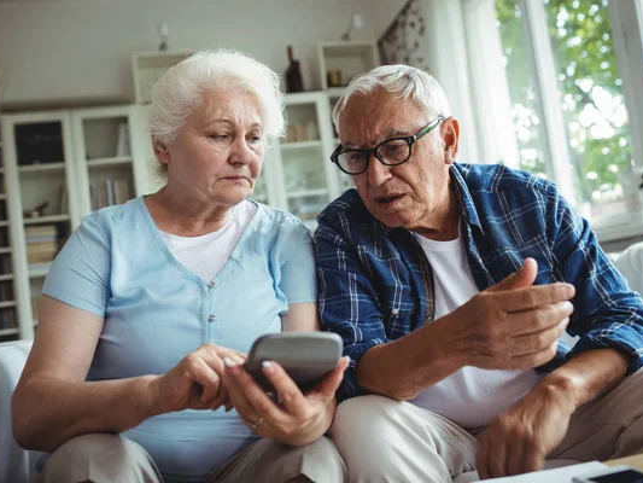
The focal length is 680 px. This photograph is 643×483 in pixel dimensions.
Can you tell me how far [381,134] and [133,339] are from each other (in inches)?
25.5

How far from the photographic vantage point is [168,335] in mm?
1341

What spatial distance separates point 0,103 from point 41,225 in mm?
894

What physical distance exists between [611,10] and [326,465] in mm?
2757

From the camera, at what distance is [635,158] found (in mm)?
3036

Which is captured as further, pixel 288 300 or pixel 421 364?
pixel 288 300

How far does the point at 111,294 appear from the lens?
4.46 feet

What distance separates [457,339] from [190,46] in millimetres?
4666

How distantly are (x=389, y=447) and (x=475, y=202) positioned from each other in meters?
0.60

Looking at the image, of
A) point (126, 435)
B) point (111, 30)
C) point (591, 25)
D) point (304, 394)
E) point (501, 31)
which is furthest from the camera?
point (111, 30)

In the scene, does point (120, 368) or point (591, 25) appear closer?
point (120, 368)

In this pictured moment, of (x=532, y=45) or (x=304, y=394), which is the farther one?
(x=532, y=45)

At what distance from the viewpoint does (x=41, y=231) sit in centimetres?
466

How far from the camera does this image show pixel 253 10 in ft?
17.6

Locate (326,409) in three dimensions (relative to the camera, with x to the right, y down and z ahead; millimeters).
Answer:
(8, 288, 1160)

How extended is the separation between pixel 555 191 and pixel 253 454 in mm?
824

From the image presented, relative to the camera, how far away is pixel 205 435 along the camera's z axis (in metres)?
1.30

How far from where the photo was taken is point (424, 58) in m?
4.49

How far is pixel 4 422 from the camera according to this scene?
138 centimetres

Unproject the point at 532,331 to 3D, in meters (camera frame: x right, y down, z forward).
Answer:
(0.32, 0.14, 1.03)

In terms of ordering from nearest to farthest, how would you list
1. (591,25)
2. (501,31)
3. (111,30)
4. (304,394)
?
(304,394)
(591,25)
(501,31)
(111,30)

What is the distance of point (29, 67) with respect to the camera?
508 centimetres

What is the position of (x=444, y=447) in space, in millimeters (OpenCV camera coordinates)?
(224, 375, 1236)
